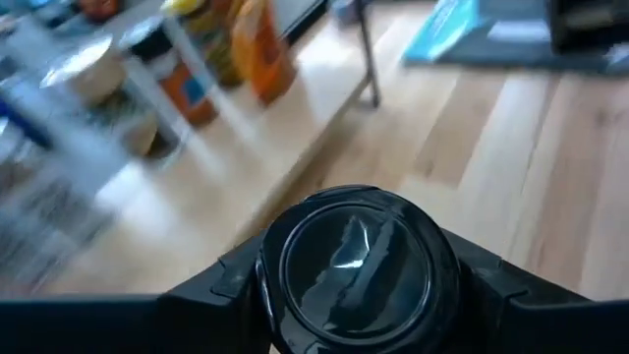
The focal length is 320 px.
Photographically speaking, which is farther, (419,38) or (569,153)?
(419,38)

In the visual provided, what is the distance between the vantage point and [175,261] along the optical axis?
0.796 ft

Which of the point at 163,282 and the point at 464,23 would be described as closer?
the point at 163,282

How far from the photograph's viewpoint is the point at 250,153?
296 mm

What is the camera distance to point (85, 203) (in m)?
0.274

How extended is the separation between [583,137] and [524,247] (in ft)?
0.382

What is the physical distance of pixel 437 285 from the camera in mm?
71

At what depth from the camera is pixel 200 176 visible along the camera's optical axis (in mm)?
297

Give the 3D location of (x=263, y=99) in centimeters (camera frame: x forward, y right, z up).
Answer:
(33.2, -5.5, 8.3)

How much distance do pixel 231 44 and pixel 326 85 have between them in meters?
0.124

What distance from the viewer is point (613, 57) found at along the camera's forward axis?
292 millimetres

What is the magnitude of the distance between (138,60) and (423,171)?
0.902ft

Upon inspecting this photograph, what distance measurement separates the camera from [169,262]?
0.800 ft

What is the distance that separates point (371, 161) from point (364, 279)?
241 millimetres

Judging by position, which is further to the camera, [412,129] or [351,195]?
[412,129]

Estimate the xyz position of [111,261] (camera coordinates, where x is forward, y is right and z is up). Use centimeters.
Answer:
(26.2, -17.1, -6.8)

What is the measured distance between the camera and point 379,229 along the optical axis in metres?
0.079

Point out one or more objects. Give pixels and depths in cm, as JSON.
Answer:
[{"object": "black-lidded jar", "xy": [358, 267], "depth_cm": 7.5}]
